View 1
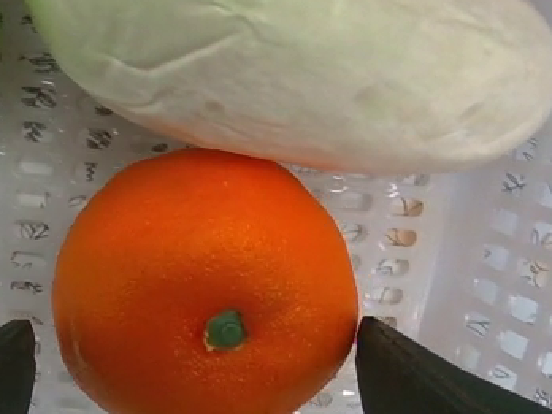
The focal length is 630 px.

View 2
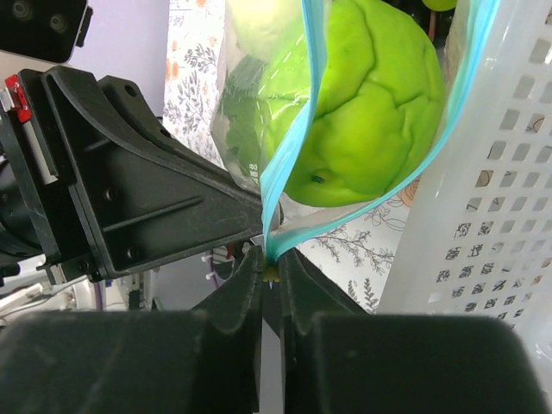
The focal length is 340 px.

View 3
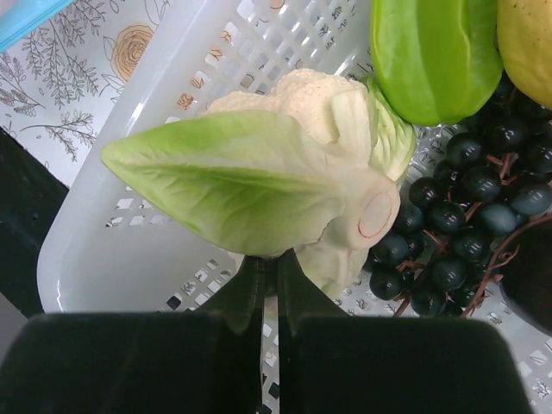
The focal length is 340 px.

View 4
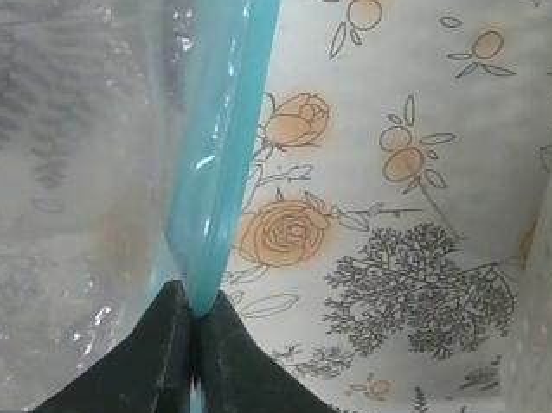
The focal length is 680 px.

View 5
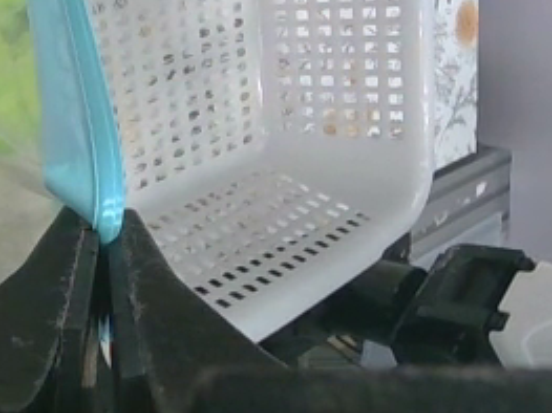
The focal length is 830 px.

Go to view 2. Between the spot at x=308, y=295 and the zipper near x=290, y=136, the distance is 1.9 inches.
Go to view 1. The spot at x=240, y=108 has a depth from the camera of 4.6 inches.
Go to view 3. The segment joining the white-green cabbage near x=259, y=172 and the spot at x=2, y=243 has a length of 11.3 inches.
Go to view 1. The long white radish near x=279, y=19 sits 4.2 inches from the camera.
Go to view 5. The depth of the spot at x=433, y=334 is 22.3 inches.
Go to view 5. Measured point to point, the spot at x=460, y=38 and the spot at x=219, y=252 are 15.3 inches apart.
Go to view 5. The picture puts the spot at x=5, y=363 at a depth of 3.0 inches.
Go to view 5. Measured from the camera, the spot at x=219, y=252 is 18.3 inches away.
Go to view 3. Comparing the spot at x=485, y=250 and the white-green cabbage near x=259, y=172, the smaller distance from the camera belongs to the white-green cabbage near x=259, y=172.
